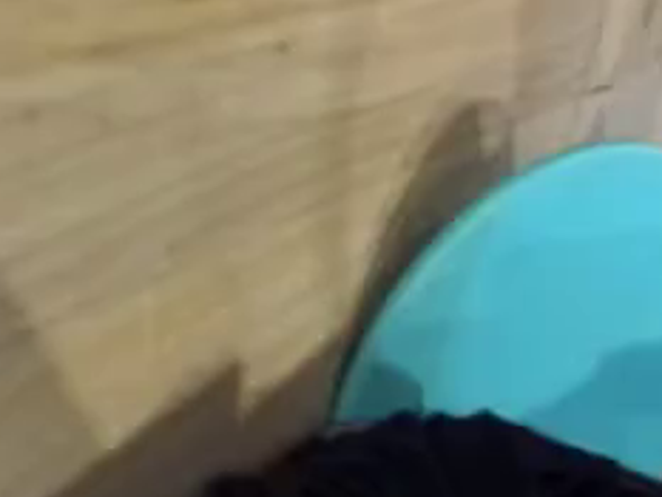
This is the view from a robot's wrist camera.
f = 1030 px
What's the camera's distance to the plate near [552, 305]?
Answer:
20.9 cm
What depth would a depth sensor at the camera report for the surface at [117, 353]?
Answer:
12.2 cm
What's the depth to the surface at [83, 370]?
Answer:
11.7 cm
What is the depth separation between the surface at [15, 157] and the surface at [282, 322], the farther of the two?
Answer:
6.8 cm
Which is farther from the spot the photo was taken from, the surface at [572, 140] or the surface at [63, 1]?
Answer:
The surface at [572, 140]
Not the pixel distance, the real one: how far is the surface at [572, 140] from the surface at [41, 433]?
Answer:
23.0 cm
